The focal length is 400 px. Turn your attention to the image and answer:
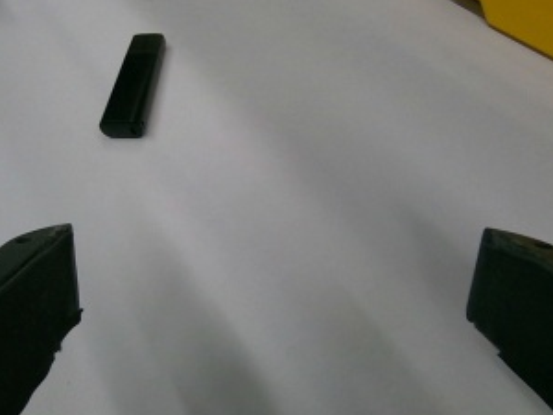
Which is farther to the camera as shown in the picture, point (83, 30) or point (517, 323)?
point (83, 30)

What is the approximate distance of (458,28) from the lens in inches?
7.96

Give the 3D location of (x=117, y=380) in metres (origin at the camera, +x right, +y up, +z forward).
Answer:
(-0.049, -0.053, 0.118)

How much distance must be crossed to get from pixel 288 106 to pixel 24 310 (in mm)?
137

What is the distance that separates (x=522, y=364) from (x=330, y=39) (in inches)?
6.45

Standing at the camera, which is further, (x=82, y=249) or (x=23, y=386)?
(x=82, y=249)

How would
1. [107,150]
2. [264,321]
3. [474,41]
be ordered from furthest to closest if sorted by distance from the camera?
[474,41] → [107,150] → [264,321]

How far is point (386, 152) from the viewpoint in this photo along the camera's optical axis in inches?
6.43

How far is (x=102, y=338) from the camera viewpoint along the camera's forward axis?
0.409 feet

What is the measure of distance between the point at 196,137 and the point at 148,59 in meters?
0.048

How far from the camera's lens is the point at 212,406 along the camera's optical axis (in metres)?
0.116

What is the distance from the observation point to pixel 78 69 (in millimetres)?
192

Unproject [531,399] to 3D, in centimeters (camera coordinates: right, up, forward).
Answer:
(7.0, -5.3, 11.9)

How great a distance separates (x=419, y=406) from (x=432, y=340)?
0.064ft

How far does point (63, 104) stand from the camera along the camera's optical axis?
179mm

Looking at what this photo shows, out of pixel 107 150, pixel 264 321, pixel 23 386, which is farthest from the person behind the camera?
pixel 107 150

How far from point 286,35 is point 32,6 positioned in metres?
0.153

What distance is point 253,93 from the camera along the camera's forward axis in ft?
0.593

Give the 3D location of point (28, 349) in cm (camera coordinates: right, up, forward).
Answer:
(-4.3, -2.5, 6.4)

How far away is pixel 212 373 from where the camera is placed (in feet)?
0.394

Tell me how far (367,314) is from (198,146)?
92 mm

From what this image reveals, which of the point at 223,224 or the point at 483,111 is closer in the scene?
the point at 223,224

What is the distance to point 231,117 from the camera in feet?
0.569
